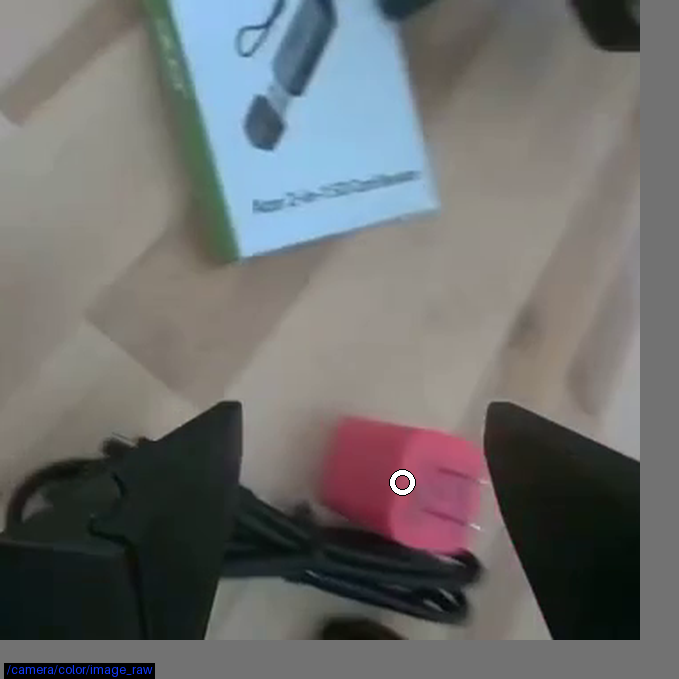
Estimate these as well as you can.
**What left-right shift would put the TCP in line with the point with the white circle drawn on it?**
1.5 cm right.

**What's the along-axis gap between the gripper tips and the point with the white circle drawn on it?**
Roughly 4.1 cm.

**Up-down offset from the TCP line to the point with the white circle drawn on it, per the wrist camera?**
4.3 cm down.

